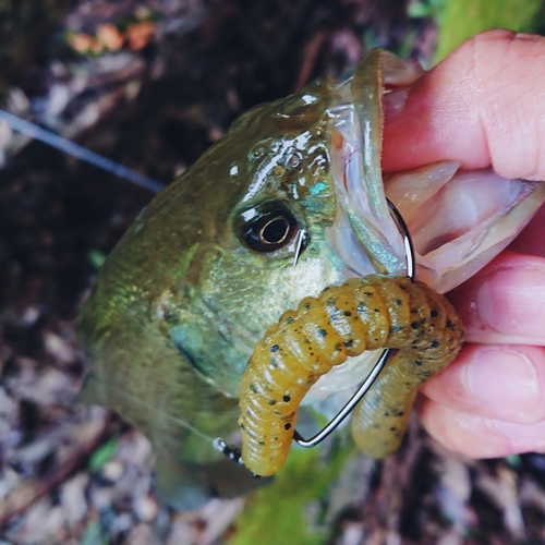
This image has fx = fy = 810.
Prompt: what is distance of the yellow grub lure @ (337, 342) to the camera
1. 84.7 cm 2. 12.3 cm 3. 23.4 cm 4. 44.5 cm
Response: 2.

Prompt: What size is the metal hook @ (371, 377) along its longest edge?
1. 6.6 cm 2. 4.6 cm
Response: 2.

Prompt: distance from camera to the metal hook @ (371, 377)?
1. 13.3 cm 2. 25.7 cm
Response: 1.

